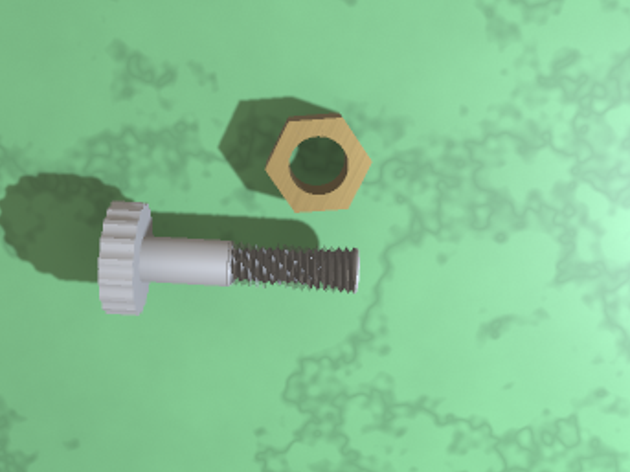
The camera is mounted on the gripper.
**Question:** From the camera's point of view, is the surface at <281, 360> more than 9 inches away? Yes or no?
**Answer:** Yes

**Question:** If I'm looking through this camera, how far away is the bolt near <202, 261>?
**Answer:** 12.3 inches

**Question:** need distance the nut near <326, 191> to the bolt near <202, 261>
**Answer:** 2.3 inches

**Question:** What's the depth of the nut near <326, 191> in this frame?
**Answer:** 12.8 inches

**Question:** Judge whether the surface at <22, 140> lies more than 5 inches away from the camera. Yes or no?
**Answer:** Yes

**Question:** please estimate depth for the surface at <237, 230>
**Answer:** 13.5 inches

